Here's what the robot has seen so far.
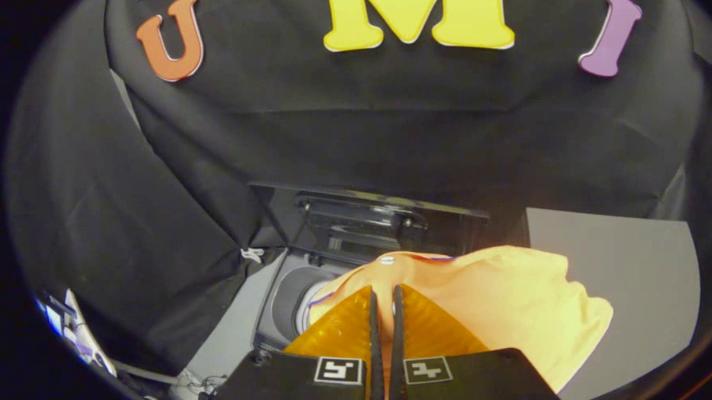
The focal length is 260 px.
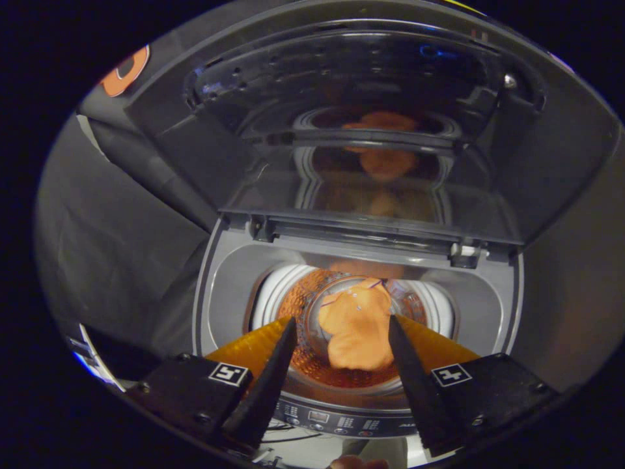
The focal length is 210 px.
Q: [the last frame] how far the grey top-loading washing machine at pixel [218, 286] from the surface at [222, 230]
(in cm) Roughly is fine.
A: 8 centimeters
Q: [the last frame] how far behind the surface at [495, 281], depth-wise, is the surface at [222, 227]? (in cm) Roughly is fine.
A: 11 centimeters
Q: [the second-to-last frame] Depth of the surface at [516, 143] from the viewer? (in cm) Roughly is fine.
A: 53 centimeters
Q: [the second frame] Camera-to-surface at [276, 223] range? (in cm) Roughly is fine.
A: 24 centimeters
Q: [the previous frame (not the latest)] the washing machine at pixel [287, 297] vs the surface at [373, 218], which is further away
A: The washing machine at pixel [287, 297]
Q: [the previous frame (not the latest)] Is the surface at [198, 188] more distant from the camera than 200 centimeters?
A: Nope
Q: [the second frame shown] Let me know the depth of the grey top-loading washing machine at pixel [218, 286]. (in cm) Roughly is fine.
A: 25 centimeters
